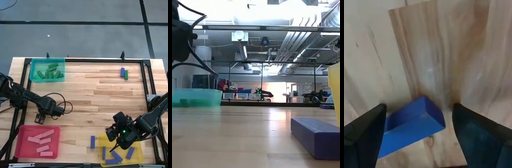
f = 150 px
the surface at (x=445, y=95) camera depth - 9.8 centimetres
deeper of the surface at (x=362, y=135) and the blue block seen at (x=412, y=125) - the blue block seen at (x=412, y=125)
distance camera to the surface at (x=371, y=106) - 9.7 centimetres
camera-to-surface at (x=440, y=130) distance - 10.1 centimetres
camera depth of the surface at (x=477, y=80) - 9.3 centimetres
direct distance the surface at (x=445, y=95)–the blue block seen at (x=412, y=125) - 2.8 centimetres
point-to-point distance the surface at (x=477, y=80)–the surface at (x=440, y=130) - 3.9 centimetres
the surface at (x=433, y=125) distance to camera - 9.6 centimetres
